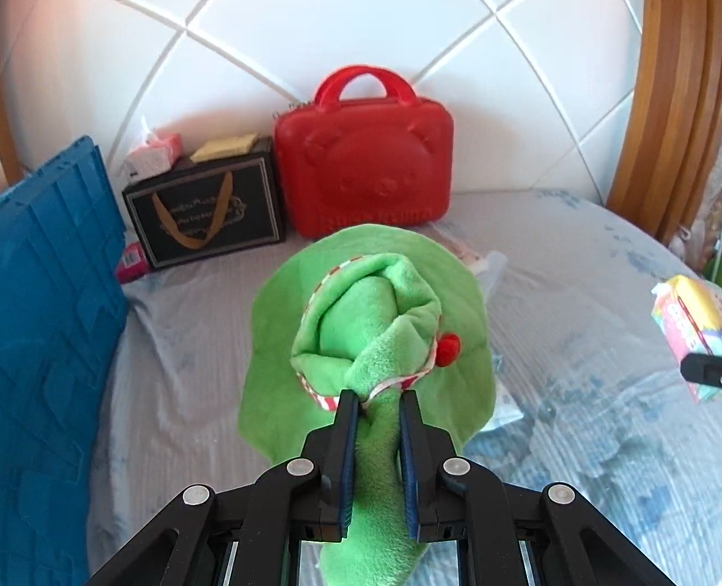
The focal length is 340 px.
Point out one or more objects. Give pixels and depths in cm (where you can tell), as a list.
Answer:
- green plush hat (369, 332): 13.3 cm
- bed (608, 321): 43.7 cm
- blue crate (25, 349)

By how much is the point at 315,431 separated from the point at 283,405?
0.06 meters

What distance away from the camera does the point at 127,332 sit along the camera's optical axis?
45.8 centimetres

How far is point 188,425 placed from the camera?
0.35 meters

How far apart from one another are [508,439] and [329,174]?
1.458 feet

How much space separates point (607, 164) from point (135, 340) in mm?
1227

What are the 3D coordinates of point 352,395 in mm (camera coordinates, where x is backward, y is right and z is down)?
(-111, -3, 34)

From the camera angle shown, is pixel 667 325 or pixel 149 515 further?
pixel 149 515

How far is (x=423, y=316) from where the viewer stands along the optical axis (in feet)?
0.46

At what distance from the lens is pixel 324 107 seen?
0.47 metres

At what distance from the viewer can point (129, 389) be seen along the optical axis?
383 millimetres

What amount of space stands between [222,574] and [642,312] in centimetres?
64.8

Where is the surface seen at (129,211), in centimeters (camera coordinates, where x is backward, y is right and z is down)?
(-50.3, -41.7, -15.1)

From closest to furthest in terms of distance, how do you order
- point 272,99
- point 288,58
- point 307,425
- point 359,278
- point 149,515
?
point 307,425 → point 359,278 → point 149,515 → point 288,58 → point 272,99

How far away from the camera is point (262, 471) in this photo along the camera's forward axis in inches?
12.24

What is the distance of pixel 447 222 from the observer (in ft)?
2.15

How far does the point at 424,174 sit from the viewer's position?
0.55 metres

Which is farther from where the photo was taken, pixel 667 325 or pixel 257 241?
pixel 257 241
